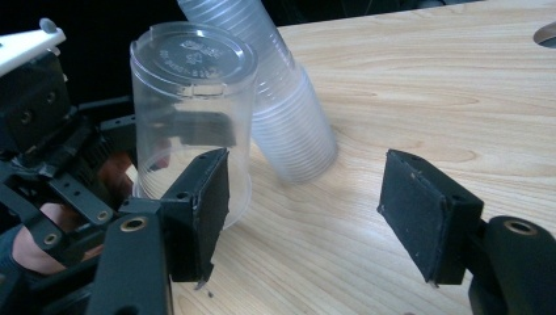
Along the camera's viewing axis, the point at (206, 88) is 11.4 centimeters out.
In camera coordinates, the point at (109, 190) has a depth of 20.2 centimeters.
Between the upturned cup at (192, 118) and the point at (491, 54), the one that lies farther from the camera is the point at (491, 54).
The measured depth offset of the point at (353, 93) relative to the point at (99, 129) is 15.8 centimeters.
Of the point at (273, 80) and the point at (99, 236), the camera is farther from the point at (273, 80).
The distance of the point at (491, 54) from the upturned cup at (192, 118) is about 31.5 centimeters.
